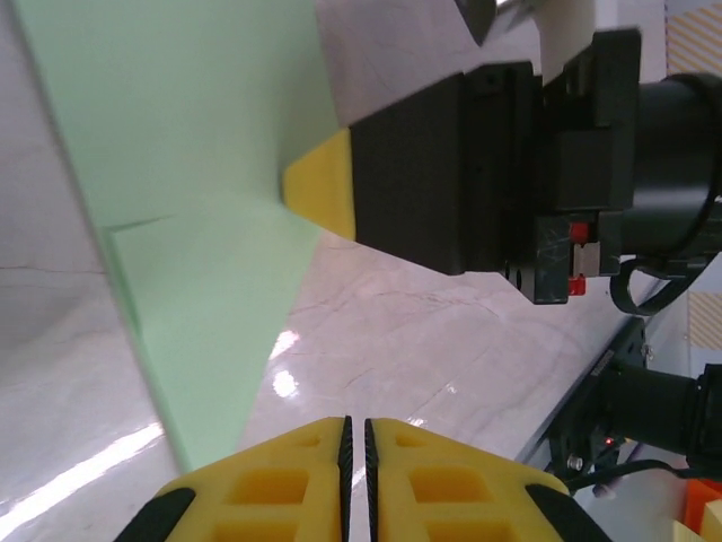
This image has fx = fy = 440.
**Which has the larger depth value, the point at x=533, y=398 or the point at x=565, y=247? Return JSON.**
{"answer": "point at x=533, y=398"}

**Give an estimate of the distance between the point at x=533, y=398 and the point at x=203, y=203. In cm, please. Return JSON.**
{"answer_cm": 27}

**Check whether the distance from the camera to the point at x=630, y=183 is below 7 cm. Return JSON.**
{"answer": false}

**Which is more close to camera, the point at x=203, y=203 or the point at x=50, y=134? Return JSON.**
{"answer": "point at x=50, y=134"}

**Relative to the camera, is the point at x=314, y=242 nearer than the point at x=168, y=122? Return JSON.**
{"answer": false}

